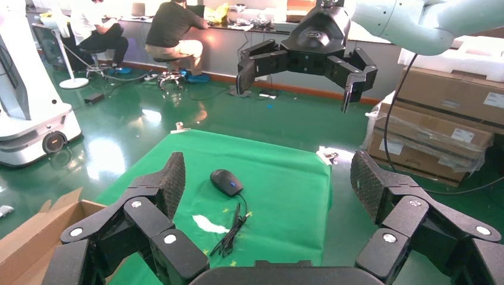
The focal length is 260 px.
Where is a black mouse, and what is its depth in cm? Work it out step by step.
Position in the image: (226, 182)
Edges: (214, 170), (237, 193)
Span in the image = sqrt((237 - 214)^2 + (193 - 170)^2) = 33 px
True span ≈ 9.5 cm
Distance from the camera = focal length * true span / span in the image = 260 * 9.5 / 33 = 74.8 cm
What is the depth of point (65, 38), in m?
3.354
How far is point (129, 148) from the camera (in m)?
2.149
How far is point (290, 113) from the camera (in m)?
2.736
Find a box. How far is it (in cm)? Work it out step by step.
Position in the image: (457, 97)
Edges: (449, 120), (462, 73)
Span in the image = sqrt((462 - 449)^2 + (120 - 73)^2) = 49 px
True span ≈ 28.1 cm
Distance from the camera = focal length * true span / span in the image = 260 * 28.1 / 49 = 149.1 cm
